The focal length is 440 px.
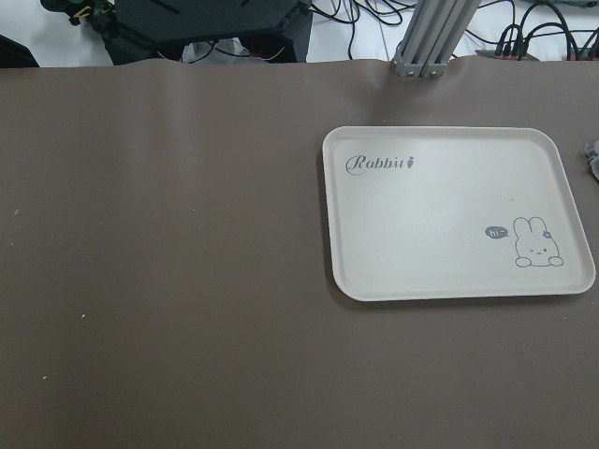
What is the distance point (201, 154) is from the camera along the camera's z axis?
0.52m

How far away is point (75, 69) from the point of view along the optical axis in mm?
553

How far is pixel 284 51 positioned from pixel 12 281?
468 mm

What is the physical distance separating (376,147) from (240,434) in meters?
0.36

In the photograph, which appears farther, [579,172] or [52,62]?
[52,62]

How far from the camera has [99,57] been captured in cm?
68.9

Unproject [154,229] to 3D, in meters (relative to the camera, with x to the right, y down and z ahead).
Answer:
(-0.160, 0.003, 0.481)

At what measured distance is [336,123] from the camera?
558mm

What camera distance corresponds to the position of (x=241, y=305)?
1.500 feet

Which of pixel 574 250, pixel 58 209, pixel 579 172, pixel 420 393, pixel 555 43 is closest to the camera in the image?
pixel 420 393

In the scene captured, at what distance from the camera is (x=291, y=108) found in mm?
561

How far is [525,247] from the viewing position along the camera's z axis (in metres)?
0.51

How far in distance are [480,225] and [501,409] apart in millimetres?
202

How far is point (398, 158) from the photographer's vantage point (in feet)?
1.78

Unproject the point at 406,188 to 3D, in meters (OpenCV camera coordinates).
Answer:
(0.129, -0.047, 0.528)

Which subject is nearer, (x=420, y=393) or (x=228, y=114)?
(x=420, y=393)

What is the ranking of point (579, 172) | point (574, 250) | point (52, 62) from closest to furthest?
point (574, 250)
point (579, 172)
point (52, 62)

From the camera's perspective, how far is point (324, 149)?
0.53 meters

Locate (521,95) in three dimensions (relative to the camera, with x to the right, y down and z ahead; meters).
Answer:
(0.308, -0.183, 0.604)

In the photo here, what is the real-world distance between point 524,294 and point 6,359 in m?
0.54

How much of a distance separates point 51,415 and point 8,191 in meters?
0.25

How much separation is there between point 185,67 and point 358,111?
0.767 ft

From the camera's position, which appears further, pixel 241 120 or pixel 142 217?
pixel 241 120
